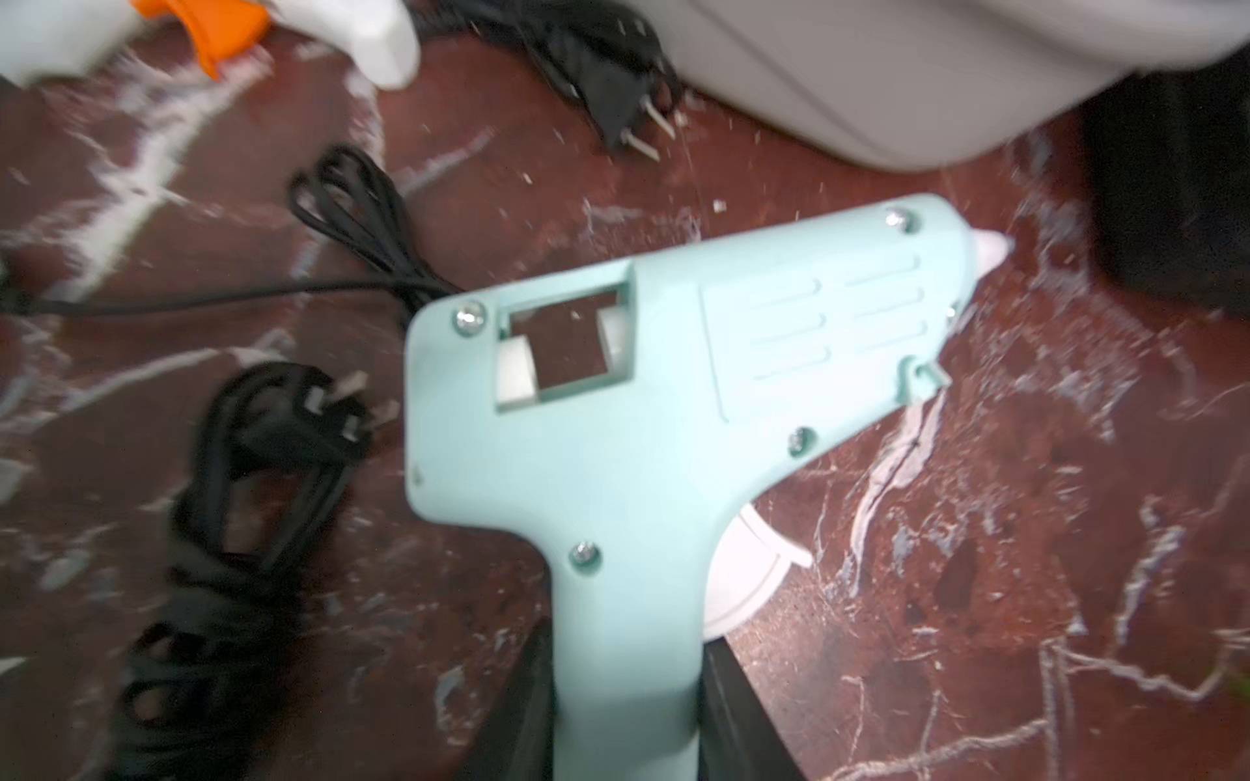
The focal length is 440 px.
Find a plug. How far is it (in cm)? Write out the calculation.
Position in the image: (314, 424)
Opposite edges: (306, 366), (312, 463)
Span in the image = √((312 - 306)² + (463 - 366)²) = 97 px
Actual span ≈ 2.7 cm
Depth = focal length × actual span / span in the image = 440 × 2.7 / 97 = 12.2 cm
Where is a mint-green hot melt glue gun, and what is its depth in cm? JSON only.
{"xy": [775, 334], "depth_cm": 7.2}
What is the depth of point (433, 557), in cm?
14.3
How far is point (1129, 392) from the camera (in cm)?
19.4
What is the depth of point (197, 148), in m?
0.16
